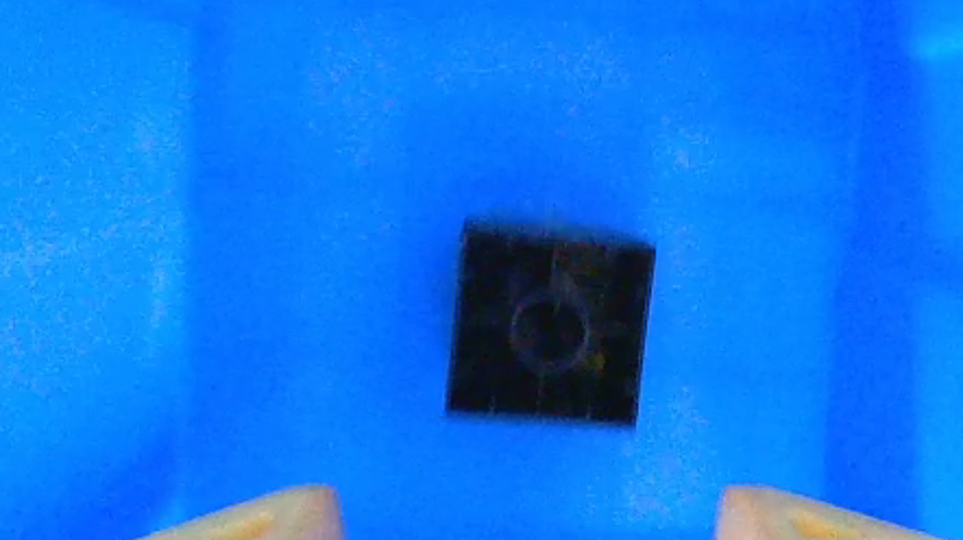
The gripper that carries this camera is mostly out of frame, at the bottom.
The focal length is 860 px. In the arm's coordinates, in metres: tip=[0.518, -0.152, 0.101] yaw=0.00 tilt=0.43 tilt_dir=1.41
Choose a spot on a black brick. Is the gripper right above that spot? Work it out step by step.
Black brick: at (550, 323)
Spot straight below the gripper: (505, 414)
Gap right in the image ≈ 0.008 m
Gap up in the image ≈ 0.015 m
Image right, in the arm's axes = (cos(yaw), sin(yaw)) = (cos(0.00), sin(0.00)) = (1.000, 0.000)
Image up, in the arm's axes = (-sin(yaw), cos(yaw)) = (0.000, 1.000)
Move = gap right * image right + gap up * image up = 0.008 * (1.000, 0.000) + 0.015 * (0.000, 1.000) = (0.008, 0.015) m
Goal = tip + move = (0.518, -0.152) + (0.008, 0.015) = (0.526, -0.137) m
Distance to move = sqrt(0.008^2 + 0.015^2) = 0.017 m
Lined up (within 0.02 m)? 0.017 < 0.02, so yes
